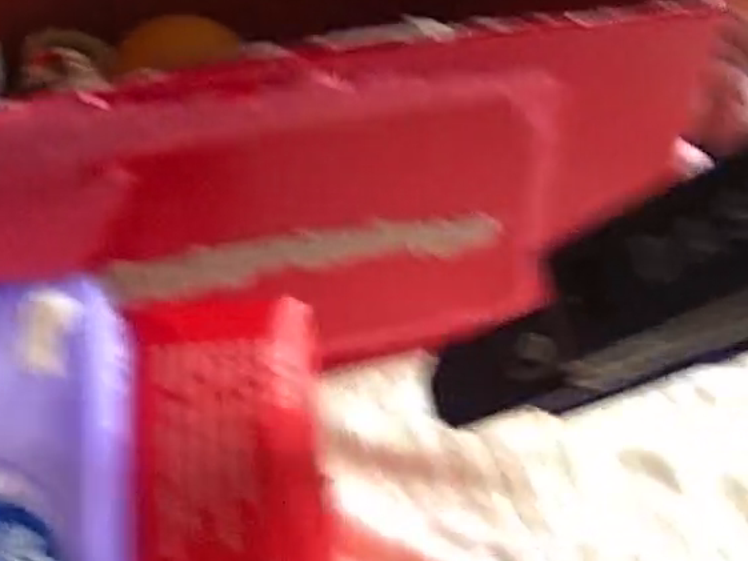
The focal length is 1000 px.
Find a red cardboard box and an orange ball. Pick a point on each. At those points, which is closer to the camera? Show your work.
Red cardboard box: at (388, 179), depth ≈ 26.9 cm
Orange ball: at (174, 41), depth ≈ 35.9 cm
Compare the depths: 26.9 < 35.9
Closer to the camera: red cardboard box
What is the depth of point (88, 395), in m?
0.209
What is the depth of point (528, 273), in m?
0.319
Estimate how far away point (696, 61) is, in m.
0.264
